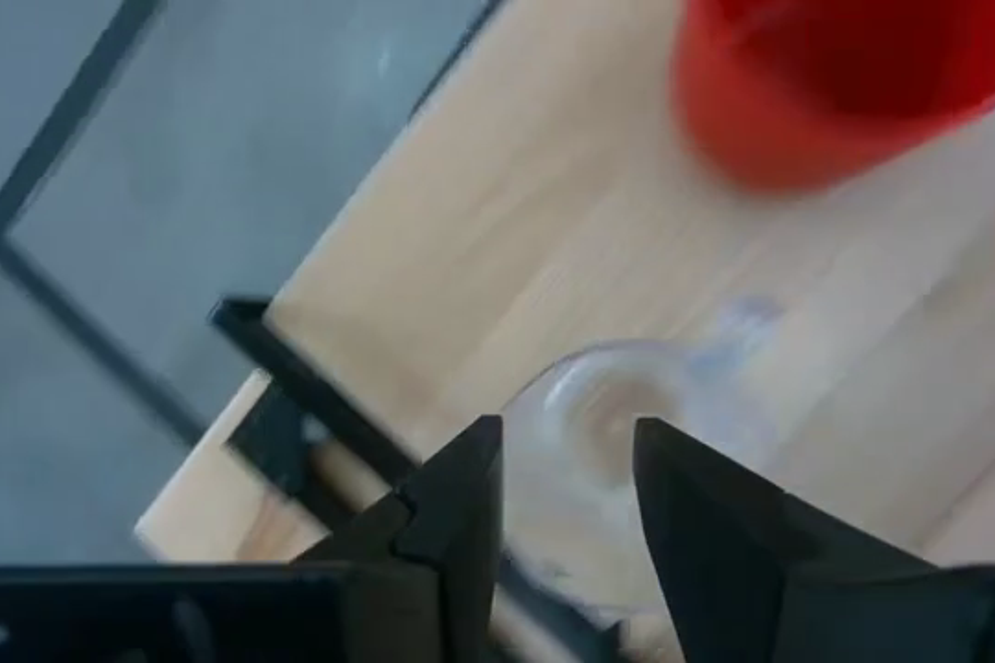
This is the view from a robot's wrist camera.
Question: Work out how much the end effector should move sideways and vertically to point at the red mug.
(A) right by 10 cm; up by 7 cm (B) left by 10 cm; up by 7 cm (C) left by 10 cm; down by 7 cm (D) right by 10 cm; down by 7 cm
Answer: A

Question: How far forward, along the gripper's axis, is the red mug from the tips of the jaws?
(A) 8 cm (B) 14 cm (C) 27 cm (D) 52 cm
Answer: B

